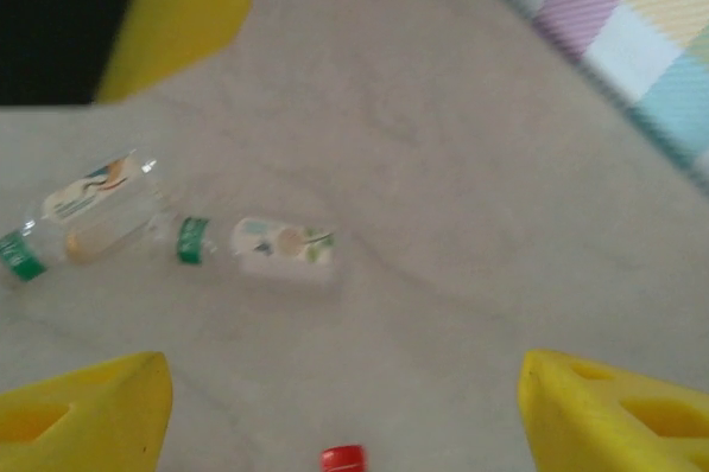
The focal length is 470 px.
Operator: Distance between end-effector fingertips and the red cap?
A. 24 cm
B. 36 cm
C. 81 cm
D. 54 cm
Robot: A
